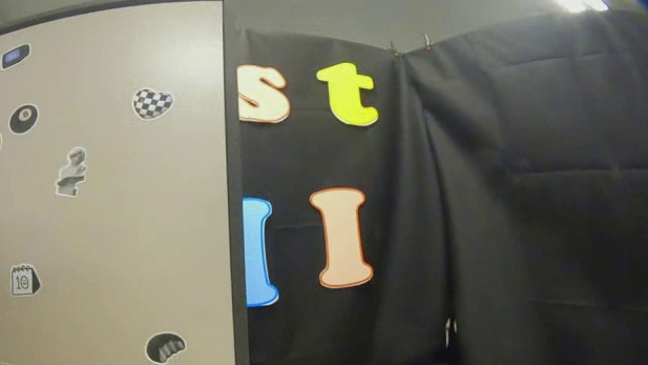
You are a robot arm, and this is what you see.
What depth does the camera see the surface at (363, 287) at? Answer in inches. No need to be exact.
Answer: Depth: 36 in.
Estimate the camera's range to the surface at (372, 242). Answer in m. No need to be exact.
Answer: It's 0.95 m away.
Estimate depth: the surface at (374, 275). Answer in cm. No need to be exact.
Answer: Looks like 94 cm.
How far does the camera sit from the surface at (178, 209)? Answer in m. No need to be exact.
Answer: The surface at (178, 209) sits about 0.34 m away.
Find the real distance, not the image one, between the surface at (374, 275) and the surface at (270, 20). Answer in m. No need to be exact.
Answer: Approximately 1.00 m.
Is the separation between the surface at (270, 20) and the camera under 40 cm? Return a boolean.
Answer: false
